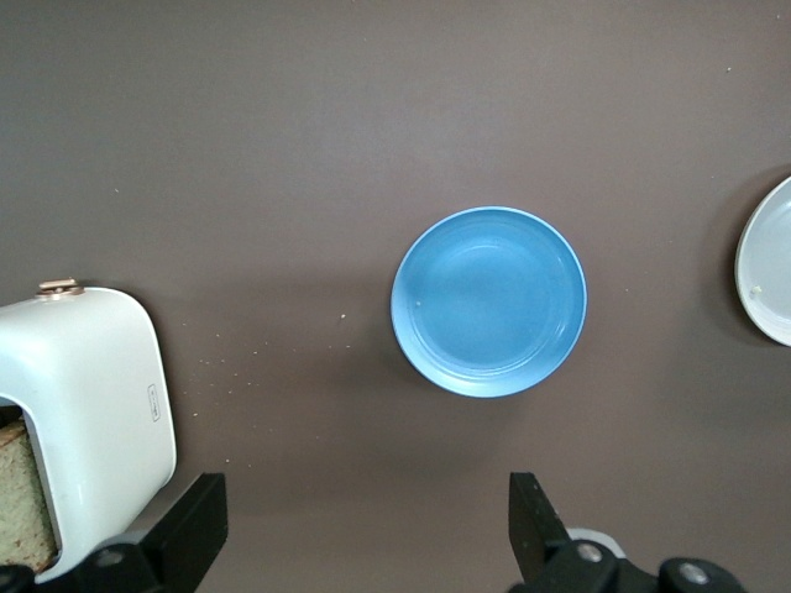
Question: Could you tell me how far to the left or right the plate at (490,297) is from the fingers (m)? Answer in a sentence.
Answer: For the fingers to line up with the plate at (490,297), the hand should shift 0.105m to the right.

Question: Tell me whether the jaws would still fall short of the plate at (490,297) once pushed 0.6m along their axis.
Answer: Nope.

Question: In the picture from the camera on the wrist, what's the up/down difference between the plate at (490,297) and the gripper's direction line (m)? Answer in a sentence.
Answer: The up/down offset of the plate at (490,297) from the tool axis, in the end effector's frame, is 0.037m up.

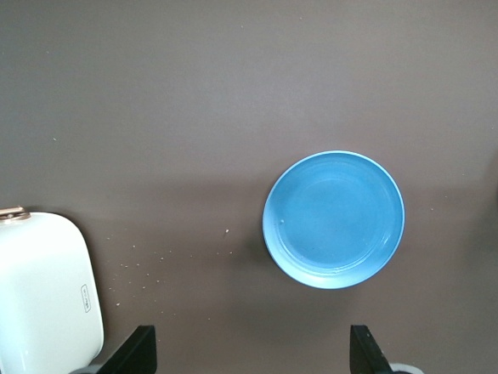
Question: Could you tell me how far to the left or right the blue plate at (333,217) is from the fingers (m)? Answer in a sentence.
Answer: For the fingers to line up with the blue plate, the hand should shift 0.095m to the right.

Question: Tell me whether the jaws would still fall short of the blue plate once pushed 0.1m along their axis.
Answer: Yep.

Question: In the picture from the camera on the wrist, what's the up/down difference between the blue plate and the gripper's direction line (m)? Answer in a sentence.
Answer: The up/down offset of the blue plate from the tool axis, in the end effector's frame, is 0.021m up.

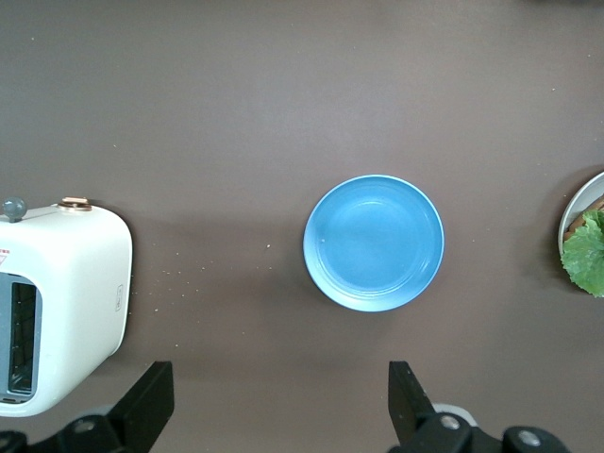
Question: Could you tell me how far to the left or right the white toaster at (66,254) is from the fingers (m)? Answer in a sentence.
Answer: For the fingers to line up with the white toaster, the hand should shift 0.246m to the left.

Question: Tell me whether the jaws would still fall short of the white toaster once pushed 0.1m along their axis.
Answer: Yep.

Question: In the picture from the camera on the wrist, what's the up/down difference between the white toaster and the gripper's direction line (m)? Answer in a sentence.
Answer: The up/down offset of the white toaster from the tool axis, in the end effector's frame, is 0.017m up.

